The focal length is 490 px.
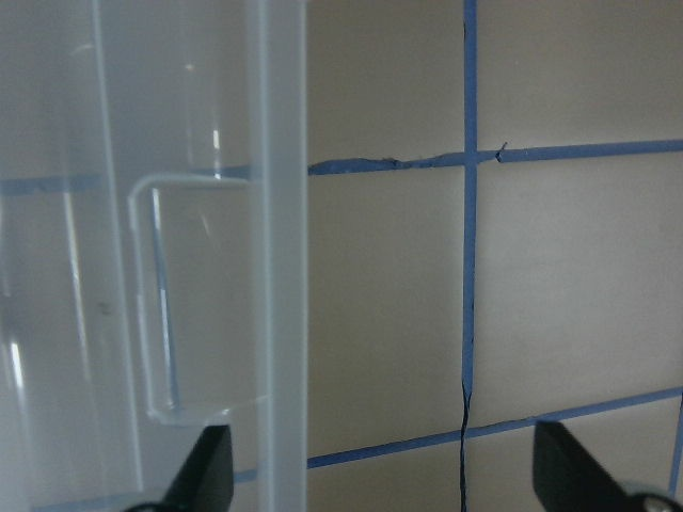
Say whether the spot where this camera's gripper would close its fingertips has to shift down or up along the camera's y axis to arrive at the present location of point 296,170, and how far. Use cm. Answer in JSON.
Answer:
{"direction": "up", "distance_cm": 11.9}

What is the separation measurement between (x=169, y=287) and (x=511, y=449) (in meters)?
0.33

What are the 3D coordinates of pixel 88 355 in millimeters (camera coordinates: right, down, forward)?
(-183, 73, 346)

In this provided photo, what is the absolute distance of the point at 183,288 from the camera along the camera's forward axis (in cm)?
35.0

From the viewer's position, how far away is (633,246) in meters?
0.43

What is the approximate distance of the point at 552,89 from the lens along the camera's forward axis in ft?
1.24

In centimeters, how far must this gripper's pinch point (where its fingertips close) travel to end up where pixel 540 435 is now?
4.9

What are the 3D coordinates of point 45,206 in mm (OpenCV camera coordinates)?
(-196, -30, 318)

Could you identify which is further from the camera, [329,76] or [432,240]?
[432,240]

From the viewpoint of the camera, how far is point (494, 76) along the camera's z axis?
1.201ft

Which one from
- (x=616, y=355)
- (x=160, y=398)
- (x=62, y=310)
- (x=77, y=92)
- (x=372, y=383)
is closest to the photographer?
(x=77, y=92)

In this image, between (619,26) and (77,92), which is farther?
(619,26)

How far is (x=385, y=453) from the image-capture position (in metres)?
0.42

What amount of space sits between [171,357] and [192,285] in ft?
0.19

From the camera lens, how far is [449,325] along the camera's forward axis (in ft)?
1.33

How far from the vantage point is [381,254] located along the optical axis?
379 mm

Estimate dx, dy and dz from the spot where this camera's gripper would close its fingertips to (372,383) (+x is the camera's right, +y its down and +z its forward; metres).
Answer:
(0.010, 0.047, 0.244)

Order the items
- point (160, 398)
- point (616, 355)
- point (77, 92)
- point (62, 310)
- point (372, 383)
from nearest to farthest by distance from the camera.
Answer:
point (77, 92), point (62, 310), point (160, 398), point (372, 383), point (616, 355)

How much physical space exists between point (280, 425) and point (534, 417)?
23.1 cm

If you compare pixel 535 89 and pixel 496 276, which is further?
pixel 496 276

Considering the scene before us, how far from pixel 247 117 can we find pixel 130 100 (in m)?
0.07

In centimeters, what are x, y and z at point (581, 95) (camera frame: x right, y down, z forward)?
(18.3, -12.3, 38.6)

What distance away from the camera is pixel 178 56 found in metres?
0.32

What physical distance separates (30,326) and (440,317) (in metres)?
0.30

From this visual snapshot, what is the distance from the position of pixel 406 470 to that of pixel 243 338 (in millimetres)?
191

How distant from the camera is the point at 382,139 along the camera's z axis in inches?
14.09

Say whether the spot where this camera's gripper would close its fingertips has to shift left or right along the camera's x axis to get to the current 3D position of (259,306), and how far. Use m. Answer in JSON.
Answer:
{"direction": "left", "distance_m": 0.076}
